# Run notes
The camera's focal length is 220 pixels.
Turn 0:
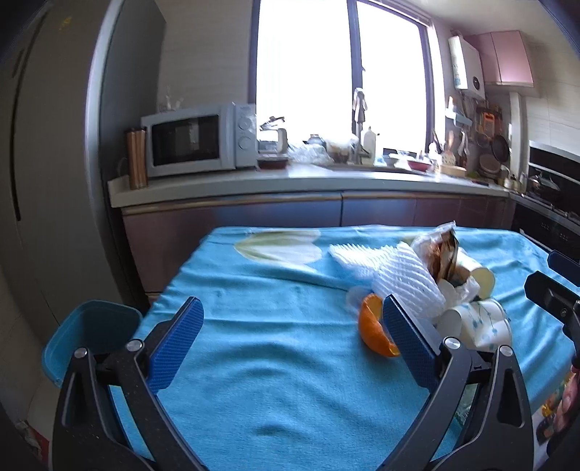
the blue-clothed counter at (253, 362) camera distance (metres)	0.182
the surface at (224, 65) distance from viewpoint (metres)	0.895
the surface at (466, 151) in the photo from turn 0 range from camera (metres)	1.311
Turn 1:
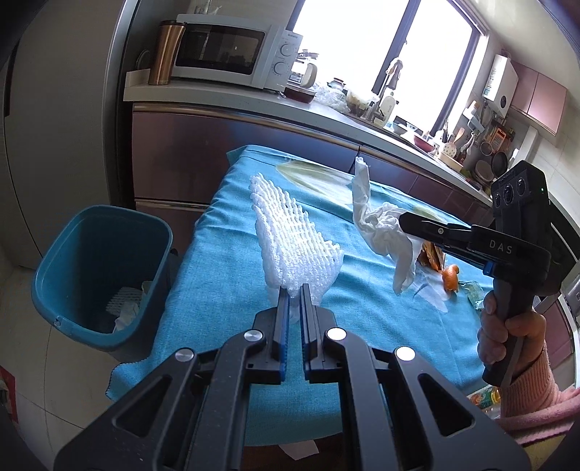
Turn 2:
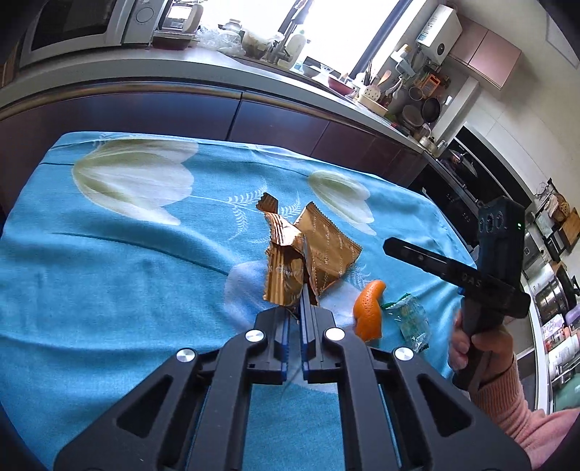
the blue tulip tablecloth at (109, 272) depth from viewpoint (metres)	0.125
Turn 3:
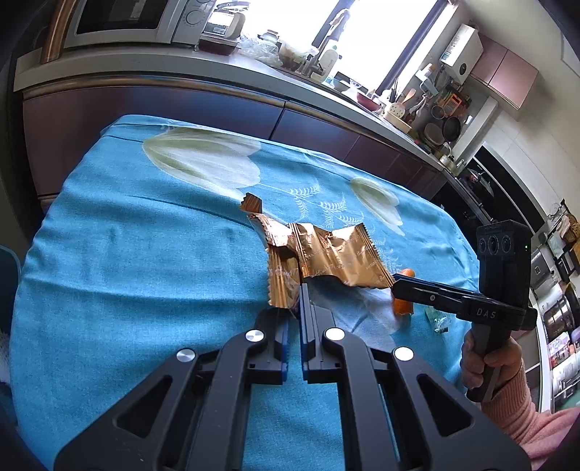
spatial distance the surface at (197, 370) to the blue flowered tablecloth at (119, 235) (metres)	0.135
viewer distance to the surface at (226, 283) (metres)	0.161
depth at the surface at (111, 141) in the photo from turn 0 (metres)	0.510
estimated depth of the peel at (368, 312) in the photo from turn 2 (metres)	0.196
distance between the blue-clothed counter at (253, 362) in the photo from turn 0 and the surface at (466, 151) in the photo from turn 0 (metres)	2.002
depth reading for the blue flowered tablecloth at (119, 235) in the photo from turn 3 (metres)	0.137
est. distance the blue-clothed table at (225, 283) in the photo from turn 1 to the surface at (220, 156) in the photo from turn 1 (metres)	0.519
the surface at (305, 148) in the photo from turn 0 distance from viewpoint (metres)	1.083
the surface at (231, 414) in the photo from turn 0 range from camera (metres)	0.130
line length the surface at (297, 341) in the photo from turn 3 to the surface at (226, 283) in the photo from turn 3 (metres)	0.068
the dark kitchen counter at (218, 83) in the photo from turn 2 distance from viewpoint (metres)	0.406
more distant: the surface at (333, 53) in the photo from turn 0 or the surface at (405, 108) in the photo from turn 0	surface at (405, 108) in the photo from turn 0
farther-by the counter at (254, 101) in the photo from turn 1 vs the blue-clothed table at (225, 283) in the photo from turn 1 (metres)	0.328
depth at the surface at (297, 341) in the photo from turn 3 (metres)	0.151
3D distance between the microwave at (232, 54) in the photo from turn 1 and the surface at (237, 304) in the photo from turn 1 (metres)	0.754
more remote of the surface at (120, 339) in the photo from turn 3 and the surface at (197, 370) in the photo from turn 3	surface at (120, 339) in the photo from turn 3
